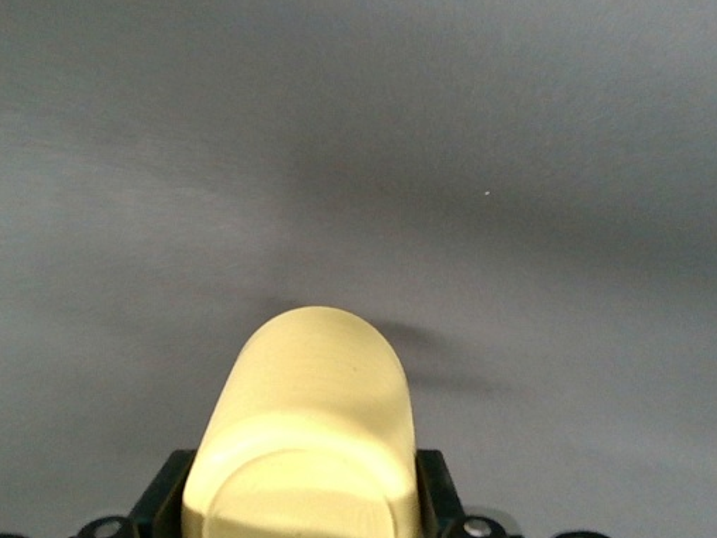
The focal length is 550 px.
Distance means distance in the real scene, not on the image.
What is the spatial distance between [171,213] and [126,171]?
0.089 feet

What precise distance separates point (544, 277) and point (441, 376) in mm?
63

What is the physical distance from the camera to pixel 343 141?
0.239 meters

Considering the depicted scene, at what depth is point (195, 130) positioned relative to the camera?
237 millimetres

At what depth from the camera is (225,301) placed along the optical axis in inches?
9.54

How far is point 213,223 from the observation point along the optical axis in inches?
9.44

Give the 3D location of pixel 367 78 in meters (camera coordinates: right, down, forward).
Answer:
(0.004, -0.082, 0.237)

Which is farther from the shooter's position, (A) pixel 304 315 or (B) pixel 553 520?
(B) pixel 553 520

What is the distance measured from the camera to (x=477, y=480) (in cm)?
25.0

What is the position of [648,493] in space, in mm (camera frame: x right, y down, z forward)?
(133, 103, 252)

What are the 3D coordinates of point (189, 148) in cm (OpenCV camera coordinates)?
(-7.4, -5.2, 23.7)

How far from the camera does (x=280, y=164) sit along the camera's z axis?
0.239 meters

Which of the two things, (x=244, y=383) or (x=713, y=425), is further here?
(x=713, y=425)

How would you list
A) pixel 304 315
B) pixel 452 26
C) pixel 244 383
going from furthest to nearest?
pixel 452 26 → pixel 304 315 → pixel 244 383

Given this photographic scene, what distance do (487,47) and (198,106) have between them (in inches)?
4.98

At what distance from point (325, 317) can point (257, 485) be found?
0.262ft

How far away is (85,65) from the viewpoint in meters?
0.234

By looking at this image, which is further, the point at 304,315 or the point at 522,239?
the point at 522,239

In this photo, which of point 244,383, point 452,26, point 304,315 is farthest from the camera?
point 452,26

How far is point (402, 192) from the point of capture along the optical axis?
0.241 meters

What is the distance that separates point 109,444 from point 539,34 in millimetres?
265

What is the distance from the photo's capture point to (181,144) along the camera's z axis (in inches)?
9.34

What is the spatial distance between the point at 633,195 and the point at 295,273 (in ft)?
0.494
